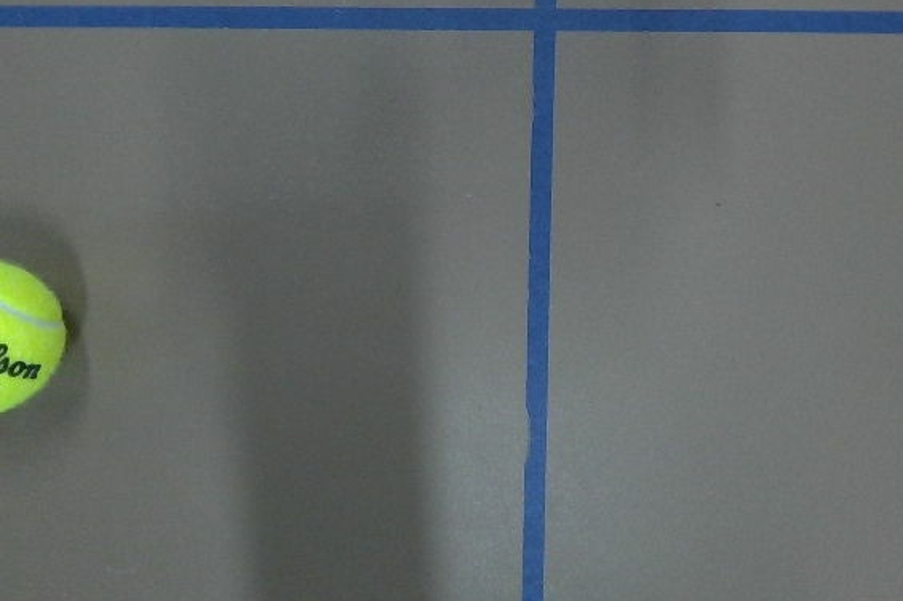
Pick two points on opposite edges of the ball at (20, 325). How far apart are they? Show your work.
Actual size ≈ 5.8 cm
Endpoints: (20, 269), (20, 403)
Apparent size = 403 - 269 = 134 px
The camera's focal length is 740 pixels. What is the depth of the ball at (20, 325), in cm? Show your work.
Depth = focal length * actual size / apparent size = 740 * 5.8 / 134 = 32.0 cm
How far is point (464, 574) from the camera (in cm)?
35.3
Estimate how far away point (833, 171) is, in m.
0.34
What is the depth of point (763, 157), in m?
0.34
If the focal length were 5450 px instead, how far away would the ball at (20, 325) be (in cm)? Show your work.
Depth = focal length * actual size / apparent size = 5450 * 5.8 / 134 = 235.9 cm
